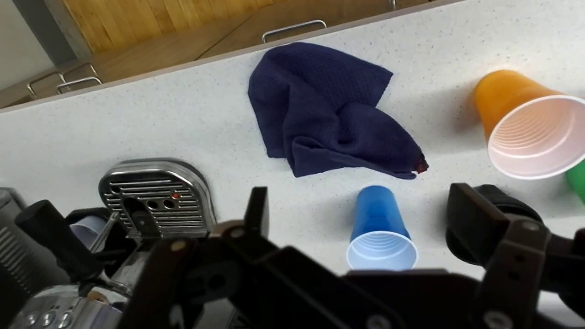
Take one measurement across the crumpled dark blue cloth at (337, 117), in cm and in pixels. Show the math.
Real span ≈ 15.1 cm
Edge pixels: (337, 168), (339, 50)
Span in pixels = √((339 - 337)² + (168 - 50)²) = 118 px
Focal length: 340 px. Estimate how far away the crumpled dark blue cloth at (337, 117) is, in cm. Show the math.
Distance from the camera = focal length × real span / span in pixels = 340 × 15.1 / 118 = 43.5 cm
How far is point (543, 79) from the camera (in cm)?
39.7
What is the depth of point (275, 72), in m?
0.417
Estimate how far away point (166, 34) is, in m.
1.137
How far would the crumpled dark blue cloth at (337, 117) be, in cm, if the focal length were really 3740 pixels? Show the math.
Distance from the camera = focal length × real span / span in pixels = 3740 × 15.1 / 118 = 478.6 cm
